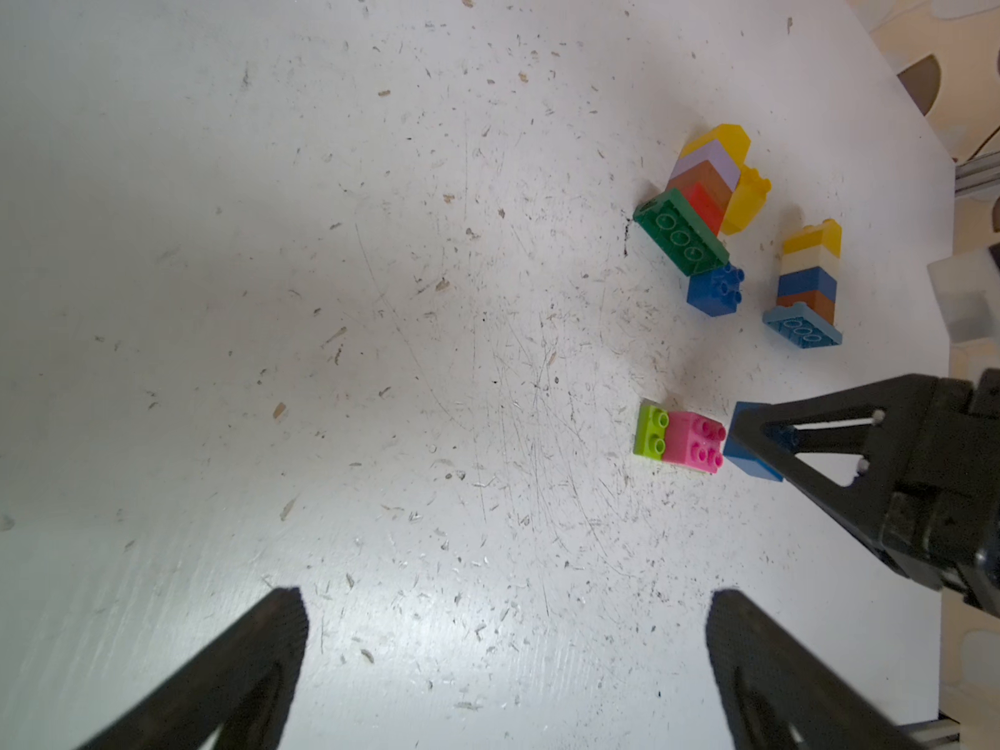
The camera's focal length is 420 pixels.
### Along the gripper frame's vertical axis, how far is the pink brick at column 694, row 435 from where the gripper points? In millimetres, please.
down: 67 mm

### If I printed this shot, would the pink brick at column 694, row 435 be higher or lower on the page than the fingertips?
higher

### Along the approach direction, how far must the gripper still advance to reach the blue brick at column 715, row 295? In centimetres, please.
22.6 cm

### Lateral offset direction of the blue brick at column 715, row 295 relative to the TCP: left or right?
right

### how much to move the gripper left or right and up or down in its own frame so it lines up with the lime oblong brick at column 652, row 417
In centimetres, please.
right: 9.6 cm and down: 5.9 cm

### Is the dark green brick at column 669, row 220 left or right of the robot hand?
right

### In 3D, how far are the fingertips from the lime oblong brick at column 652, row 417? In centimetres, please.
20.5 cm

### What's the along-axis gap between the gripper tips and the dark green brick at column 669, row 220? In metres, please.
0.230 m

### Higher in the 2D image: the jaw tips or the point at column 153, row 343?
the point at column 153, row 343

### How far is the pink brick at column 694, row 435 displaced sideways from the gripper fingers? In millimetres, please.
right: 122 mm

